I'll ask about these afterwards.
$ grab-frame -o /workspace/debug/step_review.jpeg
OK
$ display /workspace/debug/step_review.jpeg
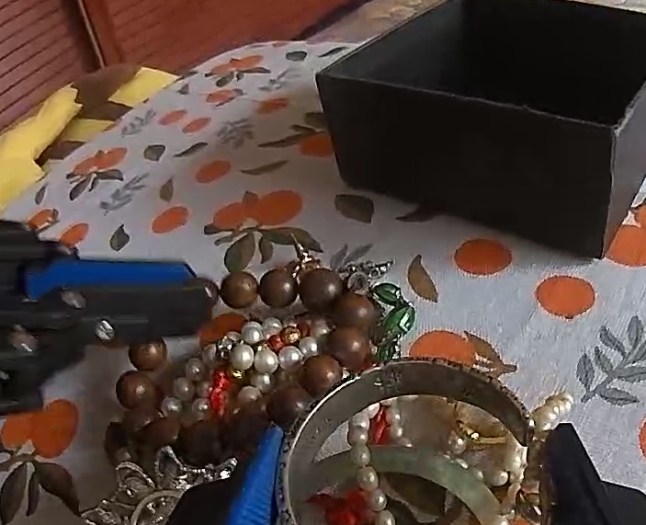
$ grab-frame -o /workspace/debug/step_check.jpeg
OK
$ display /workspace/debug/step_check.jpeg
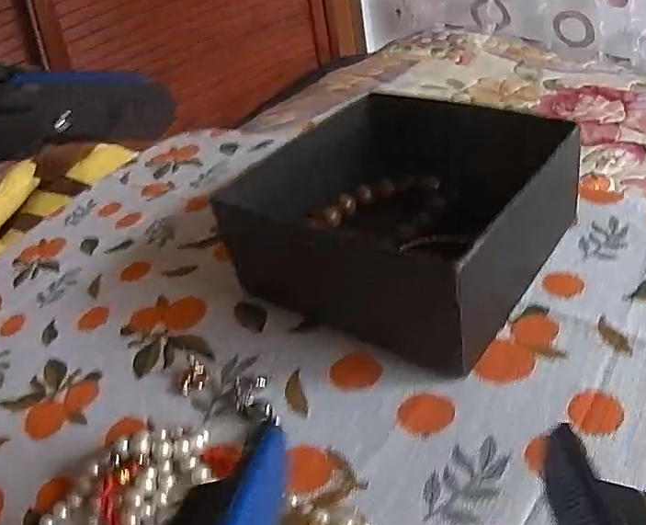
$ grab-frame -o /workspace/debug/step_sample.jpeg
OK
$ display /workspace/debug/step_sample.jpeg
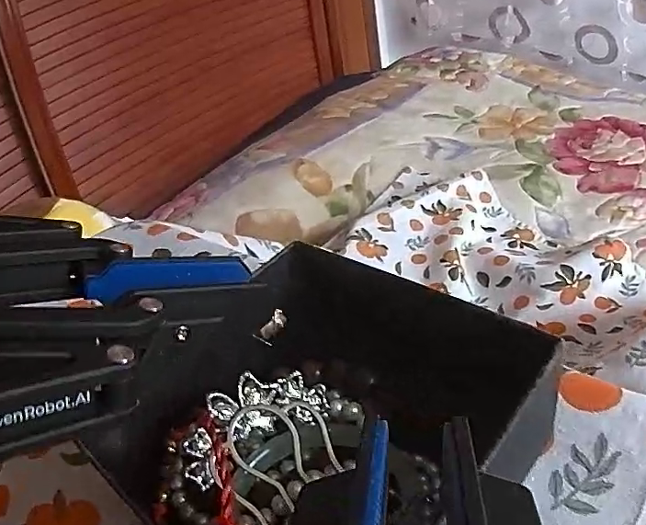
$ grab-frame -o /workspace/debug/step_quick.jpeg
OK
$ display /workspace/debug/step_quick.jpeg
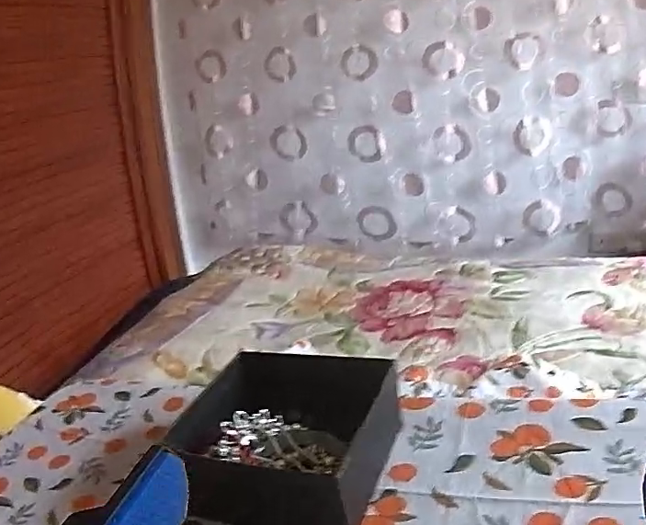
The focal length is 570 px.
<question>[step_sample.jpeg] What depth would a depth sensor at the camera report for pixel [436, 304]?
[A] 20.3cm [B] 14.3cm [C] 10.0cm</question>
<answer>[A] 20.3cm</answer>
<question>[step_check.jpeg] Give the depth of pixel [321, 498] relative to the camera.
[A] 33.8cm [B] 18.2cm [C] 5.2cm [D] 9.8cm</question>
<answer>[B] 18.2cm</answer>
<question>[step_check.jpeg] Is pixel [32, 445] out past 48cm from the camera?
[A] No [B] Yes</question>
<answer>[A] No</answer>
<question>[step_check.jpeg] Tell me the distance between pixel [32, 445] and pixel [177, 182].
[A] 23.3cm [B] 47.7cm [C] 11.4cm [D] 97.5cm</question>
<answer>[A] 23.3cm</answer>
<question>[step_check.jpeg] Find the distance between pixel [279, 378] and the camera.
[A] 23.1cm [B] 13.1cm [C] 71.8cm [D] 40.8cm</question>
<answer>[A] 23.1cm</answer>
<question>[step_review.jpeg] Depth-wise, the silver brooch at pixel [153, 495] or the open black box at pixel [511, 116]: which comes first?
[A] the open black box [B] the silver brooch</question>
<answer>[B] the silver brooch</answer>
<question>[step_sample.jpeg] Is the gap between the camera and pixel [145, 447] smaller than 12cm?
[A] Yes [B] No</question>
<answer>[B] No</answer>
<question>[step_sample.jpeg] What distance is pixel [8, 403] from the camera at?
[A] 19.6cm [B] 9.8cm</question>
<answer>[B] 9.8cm</answer>
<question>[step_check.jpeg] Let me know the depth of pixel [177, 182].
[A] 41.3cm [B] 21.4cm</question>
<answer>[A] 41.3cm</answer>
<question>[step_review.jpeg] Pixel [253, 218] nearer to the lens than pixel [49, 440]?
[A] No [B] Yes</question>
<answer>[A] No</answer>
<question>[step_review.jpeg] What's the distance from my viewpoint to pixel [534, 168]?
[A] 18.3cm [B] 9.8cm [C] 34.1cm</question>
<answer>[A] 18.3cm</answer>
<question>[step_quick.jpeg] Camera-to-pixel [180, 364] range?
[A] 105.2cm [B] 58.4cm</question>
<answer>[A] 105.2cm</answer>
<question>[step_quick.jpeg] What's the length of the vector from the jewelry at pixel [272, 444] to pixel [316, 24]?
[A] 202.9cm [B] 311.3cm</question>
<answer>[A] 202.9cm</answer>
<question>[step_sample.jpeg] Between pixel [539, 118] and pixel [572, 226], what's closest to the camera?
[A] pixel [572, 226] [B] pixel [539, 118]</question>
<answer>[A] pixel [572, 226]</answer>
